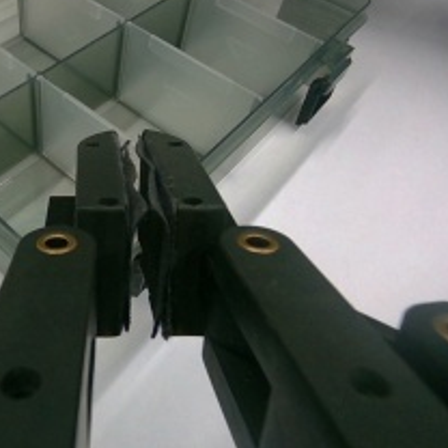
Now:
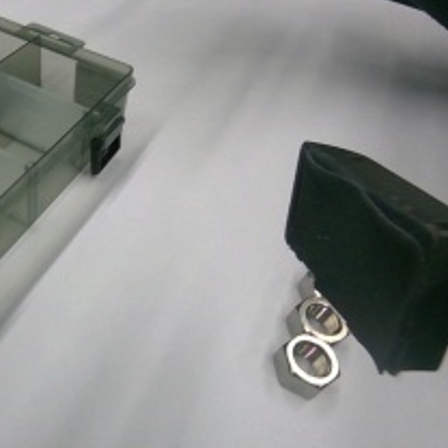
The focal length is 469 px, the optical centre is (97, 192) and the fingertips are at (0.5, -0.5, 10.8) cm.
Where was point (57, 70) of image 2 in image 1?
out of view
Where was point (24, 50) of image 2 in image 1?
out of view
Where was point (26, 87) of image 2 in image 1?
[244, 8]
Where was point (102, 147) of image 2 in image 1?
[324, 92]
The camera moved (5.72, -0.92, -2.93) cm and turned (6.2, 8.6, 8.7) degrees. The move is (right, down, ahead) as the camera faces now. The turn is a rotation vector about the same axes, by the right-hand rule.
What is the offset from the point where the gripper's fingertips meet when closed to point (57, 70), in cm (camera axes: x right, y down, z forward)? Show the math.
Match in image 1: out of view, so can't triangulate
Depth: about 29.0 cm
Right of the camera = (x - centre x) * depth / focal length = (57 - 97) * 29.0 / 469 = -2.5 cm
Down from the camera = (y - centre y) * depth / focal length = (70 - 192) * 29.0 / 469 = -7.5 cm
From the fingertips = (right, down, depth) - fingertips = (-2.5, -7.5, 29.0) - (0.5, -0.5, 10.8) = (-3.0, -7.0, 18.2) cm
If I closed now, would that point be between the fingertips? no
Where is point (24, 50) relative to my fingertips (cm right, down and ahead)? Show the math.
Match in image 1: out of view, so can't triangulate
Depth: about 27.3 cm
Right of the camera = (x - centre x) * depth / focal length = (24 - 97) * 27.3 / 469 = -4.2 cm
Down from the camera = (y - centre y) * depth / focal length = (50 - 192) * 27.3 / 469 = -8.3 cm
From the fingertips = (right, down, depth) - fingertips = (-4.2, -8.3, 27.3) - (0.5, -0.5, 10.8) = (-4.7, -7.8, 16.5) cm
If I closed now, would that point be between the fingertips? no
